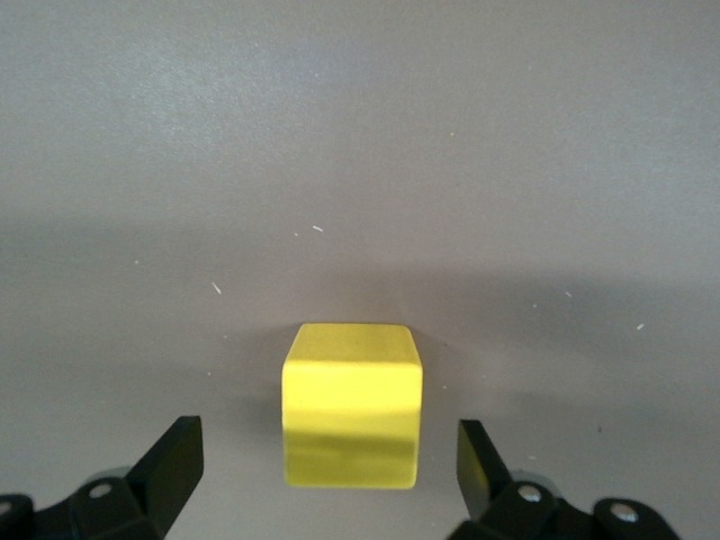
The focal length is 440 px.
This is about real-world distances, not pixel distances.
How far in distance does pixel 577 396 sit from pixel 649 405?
0.113 ft

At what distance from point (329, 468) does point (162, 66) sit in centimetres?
17.5

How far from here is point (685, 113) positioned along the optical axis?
0.177 meters

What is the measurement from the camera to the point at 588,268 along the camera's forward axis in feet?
0.627

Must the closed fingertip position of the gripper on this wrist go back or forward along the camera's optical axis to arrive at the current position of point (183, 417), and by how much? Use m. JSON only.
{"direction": "back", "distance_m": 0.020}

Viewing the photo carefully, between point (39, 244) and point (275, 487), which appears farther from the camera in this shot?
point (275, 487)

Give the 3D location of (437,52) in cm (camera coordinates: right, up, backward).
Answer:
(3.0, 8.9, -17.6)

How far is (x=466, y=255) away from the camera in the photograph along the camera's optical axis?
0.629 feet

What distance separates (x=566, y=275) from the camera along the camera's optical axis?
0.192 meters

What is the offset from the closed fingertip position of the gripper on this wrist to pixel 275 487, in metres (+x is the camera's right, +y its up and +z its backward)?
(-0.033, -0.049, -0.054)

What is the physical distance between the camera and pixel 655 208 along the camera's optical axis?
0.607 ft

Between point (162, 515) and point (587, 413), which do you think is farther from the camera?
point (587, 413)

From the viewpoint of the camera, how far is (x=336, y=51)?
0.177 meters

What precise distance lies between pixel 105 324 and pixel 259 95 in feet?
0.419

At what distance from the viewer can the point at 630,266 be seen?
19.0 centimetres

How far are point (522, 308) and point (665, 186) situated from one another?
0.079 metres

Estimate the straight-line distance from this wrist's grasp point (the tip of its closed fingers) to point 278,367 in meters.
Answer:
0.053

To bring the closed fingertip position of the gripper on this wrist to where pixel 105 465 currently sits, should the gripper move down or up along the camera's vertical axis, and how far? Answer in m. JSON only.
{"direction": "down", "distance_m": 0.038}

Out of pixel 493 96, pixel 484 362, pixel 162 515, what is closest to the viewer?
pixel 162 515

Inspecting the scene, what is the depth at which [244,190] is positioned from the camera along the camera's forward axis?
0.189 metres

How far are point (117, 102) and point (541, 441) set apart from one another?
24.6 centimetres

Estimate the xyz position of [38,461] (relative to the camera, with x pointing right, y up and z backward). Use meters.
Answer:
(-0.165, -0.097, -0.219)

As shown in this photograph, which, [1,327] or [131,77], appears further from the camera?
[1,327]

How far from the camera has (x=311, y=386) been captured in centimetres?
15.6

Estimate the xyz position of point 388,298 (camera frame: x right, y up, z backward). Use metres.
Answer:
(0.012, -0.012, -0.197)

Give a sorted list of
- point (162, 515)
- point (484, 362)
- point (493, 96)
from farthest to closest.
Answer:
1. point (484, 362)
2. point (493, 96)
3. point (162, 515)

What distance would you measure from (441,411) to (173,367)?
129 millimetres
